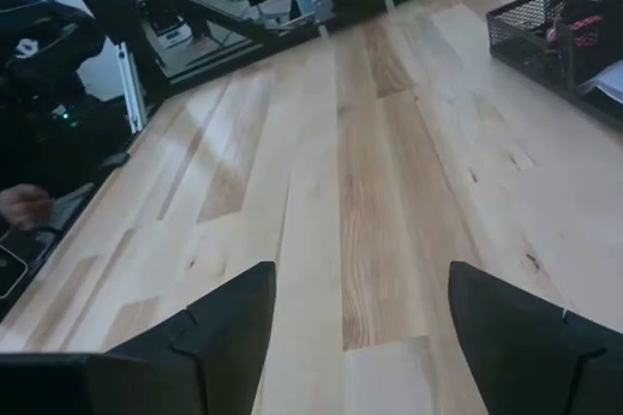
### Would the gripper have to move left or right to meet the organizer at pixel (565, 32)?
right

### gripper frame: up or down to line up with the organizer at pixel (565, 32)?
up

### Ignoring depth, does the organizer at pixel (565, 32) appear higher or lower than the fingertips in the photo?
higher

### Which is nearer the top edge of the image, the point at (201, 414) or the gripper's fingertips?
the gripper's fingertips

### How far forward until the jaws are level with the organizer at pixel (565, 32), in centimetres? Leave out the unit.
18.4

